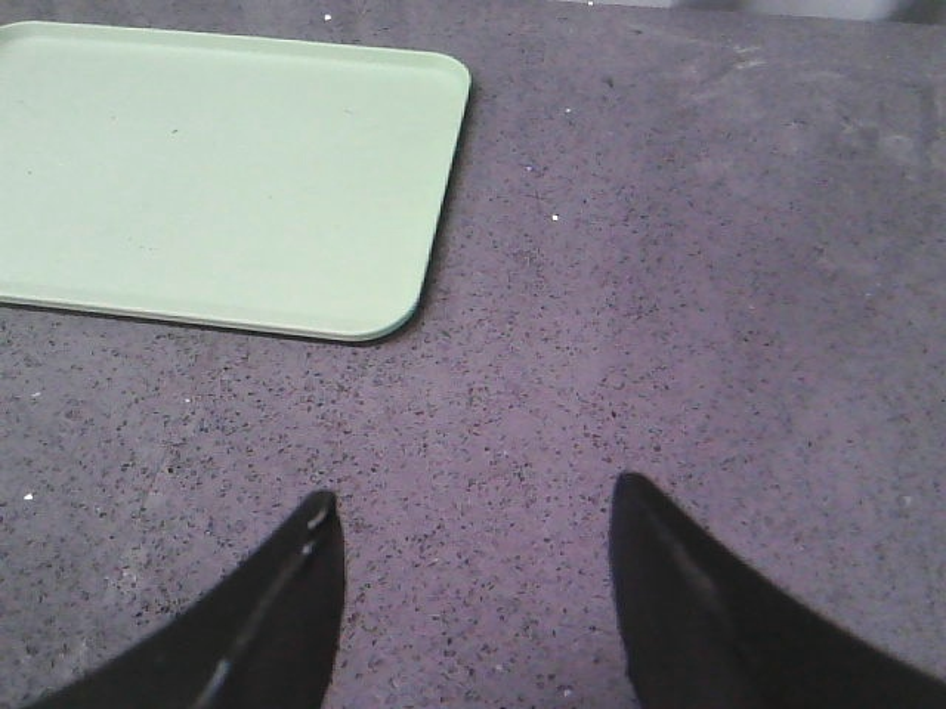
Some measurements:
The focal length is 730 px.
Operator: What is the forward (approach-axis) distance from the jaw tips to the tray at (x=252, y=183)?
Robot: About 37.5 centimeters
Operator: Which way should I jog the tool to line it up with the tray at (x=252, y=183), left or right?
Robot: Left
